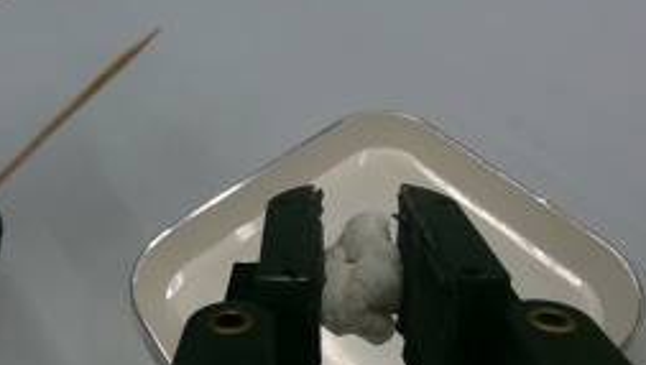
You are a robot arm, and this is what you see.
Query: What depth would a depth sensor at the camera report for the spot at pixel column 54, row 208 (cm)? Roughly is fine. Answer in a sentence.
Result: The spot at pixel column 54, row 208 sits about 28 cm away.
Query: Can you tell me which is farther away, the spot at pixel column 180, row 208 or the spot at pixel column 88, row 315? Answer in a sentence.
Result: The spot at pixel column 180, row 208 is more distant.
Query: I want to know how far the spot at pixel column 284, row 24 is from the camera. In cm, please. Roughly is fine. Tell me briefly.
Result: Approximately 37 cm.
